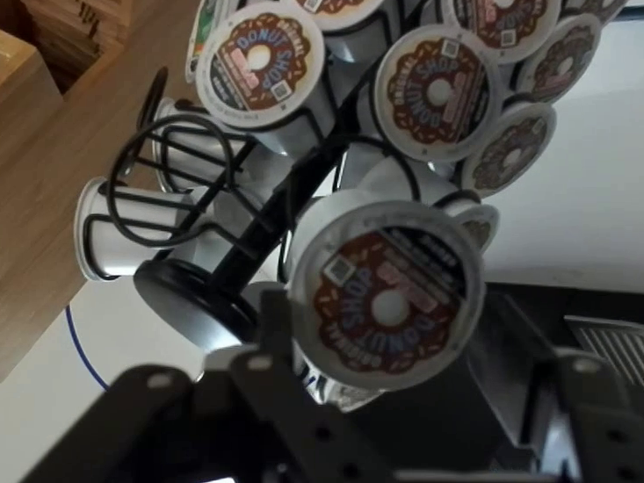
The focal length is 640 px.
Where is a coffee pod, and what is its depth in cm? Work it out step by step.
Location: (261, 89)
Edges: (209, 38), (332, 104)
Apparent size = √((332 - 209)² + (104 - 38)²) = 140 px
Actual size ≈ 5.4 cm
Distance from the camera = focal length × actual size / apparent size = 640 × 5.4 / 140 = 24.7 cm
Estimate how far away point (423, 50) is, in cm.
23.7
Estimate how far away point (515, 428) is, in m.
0.139
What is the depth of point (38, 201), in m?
0.380
